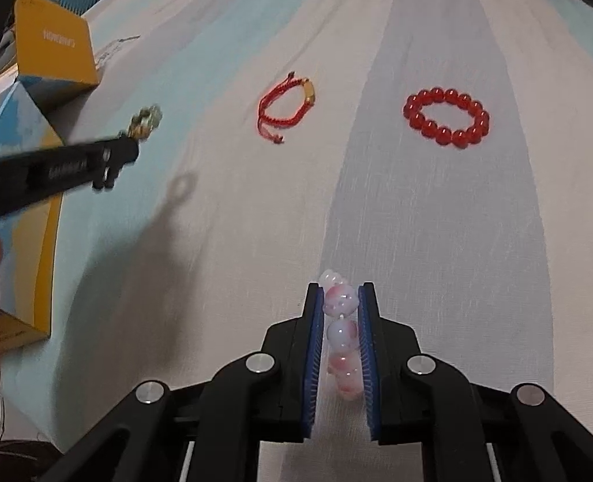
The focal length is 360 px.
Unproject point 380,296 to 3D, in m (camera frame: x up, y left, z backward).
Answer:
(-0.033, -0.048, -0.201)

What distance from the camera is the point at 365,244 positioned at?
0.222m

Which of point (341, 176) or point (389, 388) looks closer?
point (389, 388)

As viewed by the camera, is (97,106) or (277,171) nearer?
(277,171)

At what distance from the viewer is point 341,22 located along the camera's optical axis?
0.416 metres

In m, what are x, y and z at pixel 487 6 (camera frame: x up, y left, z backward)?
(0.366, -0.290, -0.405)

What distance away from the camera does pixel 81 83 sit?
41.2 cm

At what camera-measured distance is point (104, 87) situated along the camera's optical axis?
44.7 cm

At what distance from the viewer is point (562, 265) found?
7.07 inches

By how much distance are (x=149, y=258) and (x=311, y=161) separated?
14.5cm

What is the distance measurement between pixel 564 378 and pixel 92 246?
356 millimetres

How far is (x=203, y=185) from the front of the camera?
0.907ft

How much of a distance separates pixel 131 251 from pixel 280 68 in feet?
0.814

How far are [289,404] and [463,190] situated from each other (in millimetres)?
209

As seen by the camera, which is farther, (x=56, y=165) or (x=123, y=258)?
(x=123, y=258)

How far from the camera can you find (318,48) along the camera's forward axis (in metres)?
0.375

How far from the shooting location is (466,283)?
0.193 metres

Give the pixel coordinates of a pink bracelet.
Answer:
[341,329]
